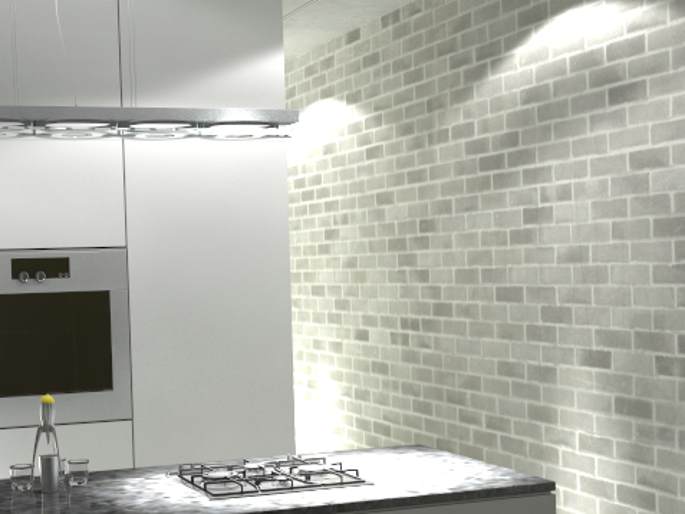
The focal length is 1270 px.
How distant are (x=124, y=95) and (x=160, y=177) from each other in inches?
14.1

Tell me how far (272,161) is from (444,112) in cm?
139

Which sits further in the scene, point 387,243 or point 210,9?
point 387,243

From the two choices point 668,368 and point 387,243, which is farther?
point 387,243

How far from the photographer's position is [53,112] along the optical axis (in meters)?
3.78

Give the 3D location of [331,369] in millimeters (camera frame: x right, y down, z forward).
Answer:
(-73, 707, 7964)

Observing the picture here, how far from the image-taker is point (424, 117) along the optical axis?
21.9 feet

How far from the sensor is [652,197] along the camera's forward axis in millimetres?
4880

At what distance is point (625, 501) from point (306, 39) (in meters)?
3.81

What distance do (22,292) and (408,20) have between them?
282 cm

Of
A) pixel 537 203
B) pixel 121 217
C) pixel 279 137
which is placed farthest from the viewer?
pixel 537 203

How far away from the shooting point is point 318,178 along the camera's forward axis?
809 centimetres

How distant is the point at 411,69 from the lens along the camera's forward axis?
6794 mm

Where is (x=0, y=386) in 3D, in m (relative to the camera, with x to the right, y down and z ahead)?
(-1.34, 0.51, 4.92)

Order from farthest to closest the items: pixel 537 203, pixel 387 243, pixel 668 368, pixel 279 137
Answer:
pixel 387 243 → pixel 537 203 → pixel 668 368 → pixel 279 137

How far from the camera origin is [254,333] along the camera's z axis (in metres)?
5.32

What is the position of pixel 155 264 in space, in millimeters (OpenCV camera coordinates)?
(-762, 32, 5167)

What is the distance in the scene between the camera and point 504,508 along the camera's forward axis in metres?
3.60

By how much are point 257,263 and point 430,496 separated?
6.62 ft

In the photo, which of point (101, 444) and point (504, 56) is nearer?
point (101, 444)

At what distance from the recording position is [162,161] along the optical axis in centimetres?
519

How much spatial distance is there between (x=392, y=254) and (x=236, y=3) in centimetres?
216

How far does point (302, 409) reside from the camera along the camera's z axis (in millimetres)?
8465
